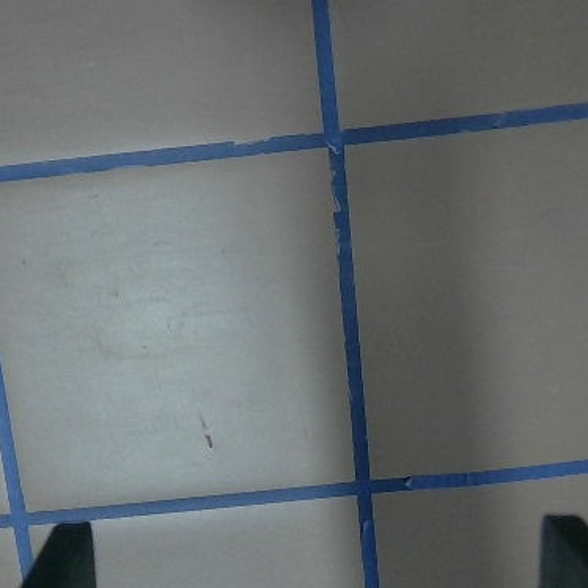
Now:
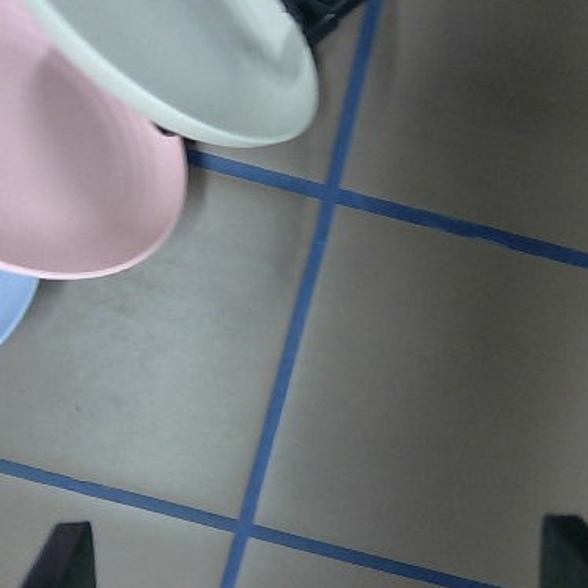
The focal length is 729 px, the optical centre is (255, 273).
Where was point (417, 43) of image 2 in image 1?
out of view
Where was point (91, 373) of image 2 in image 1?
out of view
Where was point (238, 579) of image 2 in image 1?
hidden
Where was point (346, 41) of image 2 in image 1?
out of view
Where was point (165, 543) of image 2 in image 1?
out of view
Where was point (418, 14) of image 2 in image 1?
out of view
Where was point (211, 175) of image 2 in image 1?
out of view
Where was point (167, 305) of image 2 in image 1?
out of view
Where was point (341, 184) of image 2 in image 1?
out of view
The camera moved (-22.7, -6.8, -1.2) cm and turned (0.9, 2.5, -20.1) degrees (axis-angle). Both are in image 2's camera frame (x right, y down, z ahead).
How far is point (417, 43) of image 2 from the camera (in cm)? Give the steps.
Match in image 1: out of view, so can't triangulate
Depth by eye ≈ 46.2 cm
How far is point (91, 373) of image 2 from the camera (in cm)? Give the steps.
Match in image 1: out of view, so can't triangulate
Depth by eye ≈ 49.6 cm
